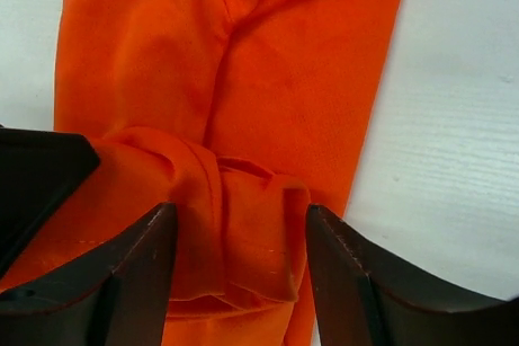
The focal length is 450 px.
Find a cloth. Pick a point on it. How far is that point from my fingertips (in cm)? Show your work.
Where the fingertips would meet: at (239, 213), depth ≈ 14.9 cm
Cloth: at (226, 23), depth ≈ 19.2 cm
Ahead = object depth - fingertip depth = 19.2 - 14.9 = 4.3 cm
Right of the fingertips ≈ -0.5 cm
Down from the fingertips ≈ -7.6 cm
Distance = sqrt(ahead^2 + right^2 + down^2) = sqrt(4.3^2 + (-0.5)^2 + (-7.6)^2) = 8.7 cm
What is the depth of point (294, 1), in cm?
19.2
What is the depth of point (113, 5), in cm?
19.2
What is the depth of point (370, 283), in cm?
7.9
